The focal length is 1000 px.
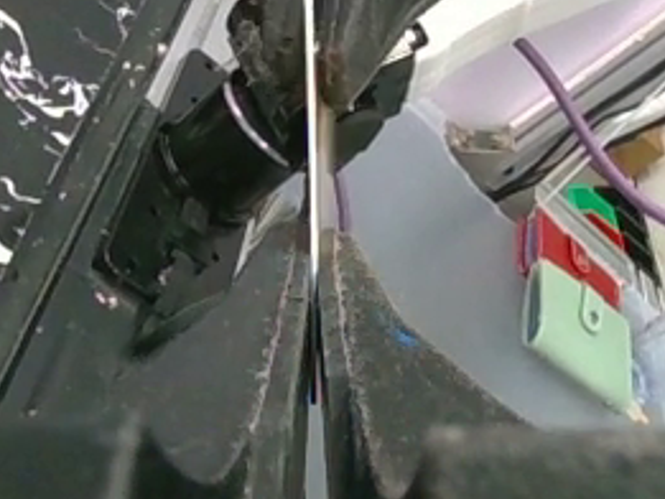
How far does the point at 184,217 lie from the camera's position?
513 millimetres

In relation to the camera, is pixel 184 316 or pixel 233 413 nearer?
pixel 233 413

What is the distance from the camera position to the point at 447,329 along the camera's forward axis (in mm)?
653

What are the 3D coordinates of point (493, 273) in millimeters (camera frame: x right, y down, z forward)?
(118, 16, 744)

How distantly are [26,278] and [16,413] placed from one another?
6.1 cm

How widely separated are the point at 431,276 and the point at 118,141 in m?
0.251

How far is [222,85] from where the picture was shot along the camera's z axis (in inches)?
19.35

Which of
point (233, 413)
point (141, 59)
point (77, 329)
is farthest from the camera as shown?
point (141, 59)

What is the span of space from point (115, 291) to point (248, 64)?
122 mm

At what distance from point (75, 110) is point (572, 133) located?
1.448 ft

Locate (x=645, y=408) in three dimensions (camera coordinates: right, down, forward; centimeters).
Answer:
(24.9, 12.5, 81.2)

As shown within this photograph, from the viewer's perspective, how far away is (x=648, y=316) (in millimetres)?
896

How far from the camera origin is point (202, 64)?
603 mm

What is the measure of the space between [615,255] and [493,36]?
49.4cm

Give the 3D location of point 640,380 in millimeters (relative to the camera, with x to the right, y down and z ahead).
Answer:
(248, 104, 820)

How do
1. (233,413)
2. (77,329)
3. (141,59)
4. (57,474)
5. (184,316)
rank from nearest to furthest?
(57,474) < (233,413) < (77,329) < (184,316) < (141,59)

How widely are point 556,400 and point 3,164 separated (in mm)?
425

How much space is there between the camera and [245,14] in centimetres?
46.6

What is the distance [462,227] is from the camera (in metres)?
0.749

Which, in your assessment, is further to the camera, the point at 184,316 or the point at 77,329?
the point at 184,316

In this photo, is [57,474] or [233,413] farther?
[233,413]

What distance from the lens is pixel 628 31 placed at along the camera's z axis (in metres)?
0.763

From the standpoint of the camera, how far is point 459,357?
0.646 meters
